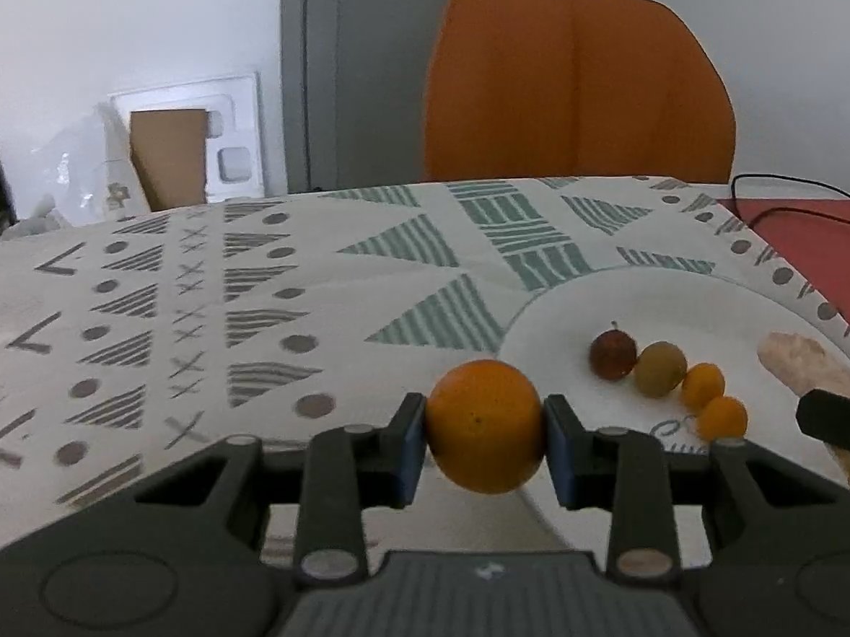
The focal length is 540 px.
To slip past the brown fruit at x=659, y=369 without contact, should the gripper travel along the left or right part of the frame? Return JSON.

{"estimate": "left"}

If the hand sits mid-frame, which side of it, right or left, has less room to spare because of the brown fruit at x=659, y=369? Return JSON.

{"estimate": "right"}

